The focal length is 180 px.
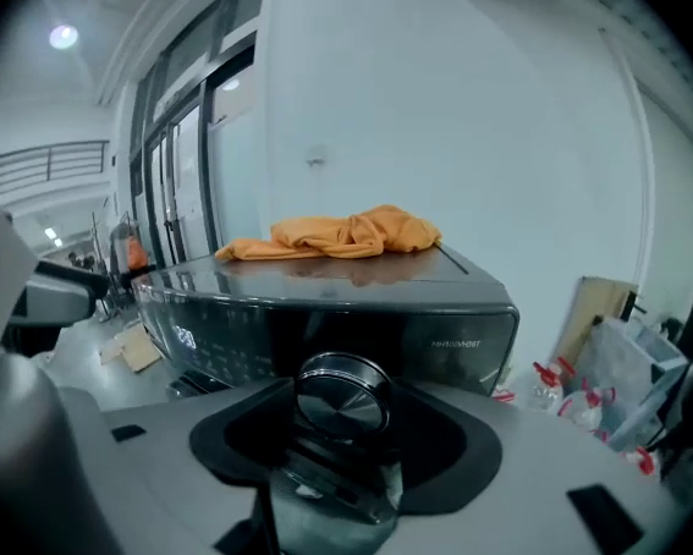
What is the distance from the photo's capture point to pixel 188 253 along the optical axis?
1.866 m

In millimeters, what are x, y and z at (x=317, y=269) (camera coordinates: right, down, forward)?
(-25, -7, 155)

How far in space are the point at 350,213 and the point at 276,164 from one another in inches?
19.30

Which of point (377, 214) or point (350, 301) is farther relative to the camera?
point (377, 214)

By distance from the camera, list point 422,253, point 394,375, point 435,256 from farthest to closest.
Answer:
point 422,253 → point 435,256 → point 394,375

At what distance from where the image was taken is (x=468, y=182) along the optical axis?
0.646m

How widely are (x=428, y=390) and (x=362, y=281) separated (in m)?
0.076

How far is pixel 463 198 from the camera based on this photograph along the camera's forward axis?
26.49 inches

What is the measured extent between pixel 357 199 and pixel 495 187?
23.43 inches

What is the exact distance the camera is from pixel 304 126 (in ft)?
2.521

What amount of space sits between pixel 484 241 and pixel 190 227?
262.5 centimetres

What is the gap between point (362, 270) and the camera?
144mm

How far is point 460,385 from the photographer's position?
96 mm

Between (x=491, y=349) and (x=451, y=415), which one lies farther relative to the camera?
(x=491, y=349)

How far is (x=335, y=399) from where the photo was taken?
9.3cm

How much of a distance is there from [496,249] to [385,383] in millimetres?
882

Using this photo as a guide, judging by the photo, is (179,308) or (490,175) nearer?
(179,308)

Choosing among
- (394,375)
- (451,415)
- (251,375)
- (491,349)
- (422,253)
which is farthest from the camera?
(422,253)

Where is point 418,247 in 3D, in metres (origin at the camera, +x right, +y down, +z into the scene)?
(0.098, -0.042, 0.245)

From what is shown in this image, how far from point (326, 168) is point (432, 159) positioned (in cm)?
46.4

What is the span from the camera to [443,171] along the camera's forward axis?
666 mm

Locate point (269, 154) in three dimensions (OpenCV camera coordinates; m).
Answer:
(-0.409, -0.673, 0.866)

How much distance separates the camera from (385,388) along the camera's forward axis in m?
0.093
